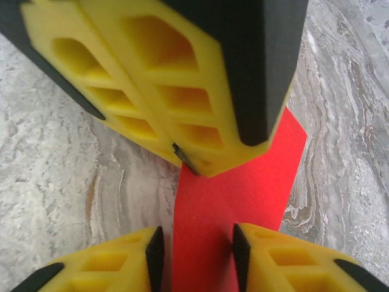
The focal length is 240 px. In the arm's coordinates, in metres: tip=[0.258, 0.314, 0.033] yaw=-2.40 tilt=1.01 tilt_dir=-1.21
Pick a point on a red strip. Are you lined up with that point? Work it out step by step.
Red strip: pixel (242, 181)
Going straight down, the gripper lands at: (196, 236)
Offset right in the image ≈ 0.026 m
Offset up in the image ≈ 0.026 m
Image right, in the arm's axes = (cos(yaw), sin(yaw)) = (cos(-2.40), sin(-2.40)) = (-0.737, -0.675)
Image up, in the arm's axes = (-sin(yaw), cos(yaw)) = (0.675, -0.737)
Move = offset right × image right + offset up × image up = 0.026 × (-0.737, -0.675) + 0.026 × (0.675, -0.737) = (-0.002, -0.037) m
New position = tip + move = (0.258, 0.314) + (-0.002, -0.037) = (0.256, 0.277) m
Distance to move = √((-0.002)² + (-0.037)²) = 0.037 m
Lined up (within 0.02 m)? 0.037 ≥ 0.02, so no
